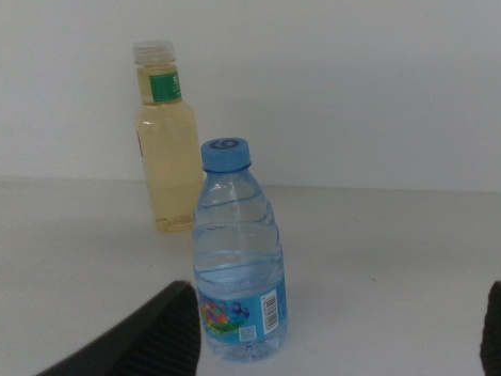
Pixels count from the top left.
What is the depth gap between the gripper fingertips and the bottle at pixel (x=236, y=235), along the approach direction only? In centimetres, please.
18.8 centimetres

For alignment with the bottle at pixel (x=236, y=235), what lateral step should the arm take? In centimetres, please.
Left 6.2 centimetres

